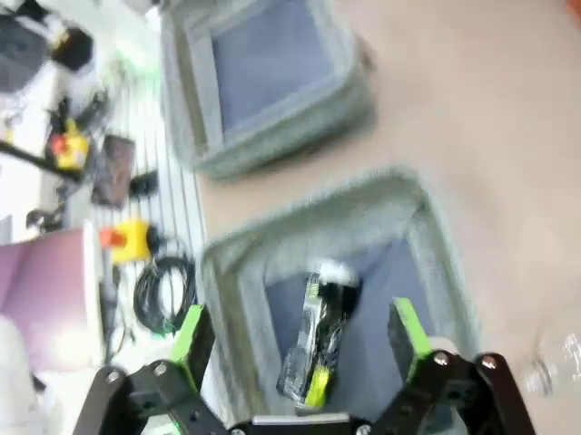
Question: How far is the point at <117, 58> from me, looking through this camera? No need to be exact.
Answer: approx. 0.68 meters

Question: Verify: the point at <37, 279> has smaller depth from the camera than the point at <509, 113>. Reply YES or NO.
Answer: NO

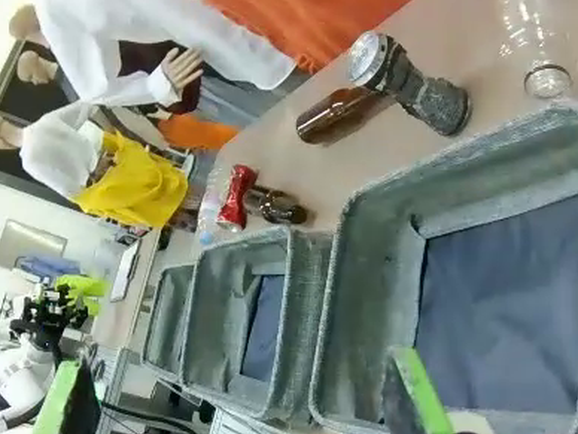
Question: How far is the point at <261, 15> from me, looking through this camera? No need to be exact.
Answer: approx. 0.90 meters

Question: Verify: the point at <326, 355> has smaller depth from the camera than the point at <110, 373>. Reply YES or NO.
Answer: YES

